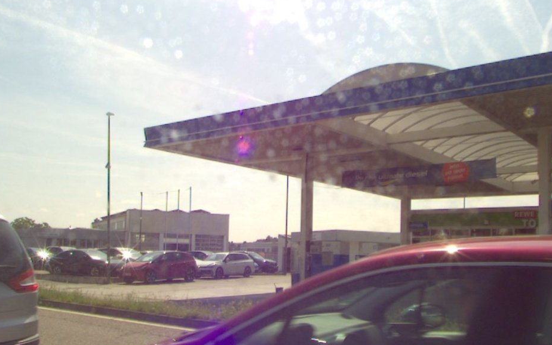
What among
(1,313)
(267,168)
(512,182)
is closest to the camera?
(1,313)

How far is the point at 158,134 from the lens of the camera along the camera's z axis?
67.5ft

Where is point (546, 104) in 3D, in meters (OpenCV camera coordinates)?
(6.52, -1.54, 15.10)

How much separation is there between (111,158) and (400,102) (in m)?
18.0

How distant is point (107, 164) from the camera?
29.1 m

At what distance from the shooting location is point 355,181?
21530mm

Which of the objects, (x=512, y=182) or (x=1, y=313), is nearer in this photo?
(x=1, y=313)

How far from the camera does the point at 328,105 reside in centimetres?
1646

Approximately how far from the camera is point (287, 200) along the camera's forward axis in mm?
43588

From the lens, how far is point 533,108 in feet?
50.7

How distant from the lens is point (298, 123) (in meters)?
17.0

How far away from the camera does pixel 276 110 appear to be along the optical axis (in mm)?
17514

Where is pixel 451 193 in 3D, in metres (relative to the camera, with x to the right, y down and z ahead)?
(9.84, 1.22, 34.13)

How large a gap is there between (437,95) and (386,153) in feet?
24.4

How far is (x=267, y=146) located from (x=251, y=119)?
284 centimetres

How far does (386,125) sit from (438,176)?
2.36 meters

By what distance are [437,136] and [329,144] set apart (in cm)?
344

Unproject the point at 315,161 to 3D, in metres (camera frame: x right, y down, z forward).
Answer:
(1.52, -0.40, 23.70)

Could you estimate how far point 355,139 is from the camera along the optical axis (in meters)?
19.6

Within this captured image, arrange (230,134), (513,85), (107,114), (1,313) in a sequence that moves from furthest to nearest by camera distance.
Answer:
1. (107,114)
2. (230,134)
3. (513,85)
4. (1,313)

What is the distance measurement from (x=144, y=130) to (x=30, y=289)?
15.6 metres

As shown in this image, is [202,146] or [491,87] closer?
[491,87]

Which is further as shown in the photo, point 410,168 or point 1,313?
point 410,168
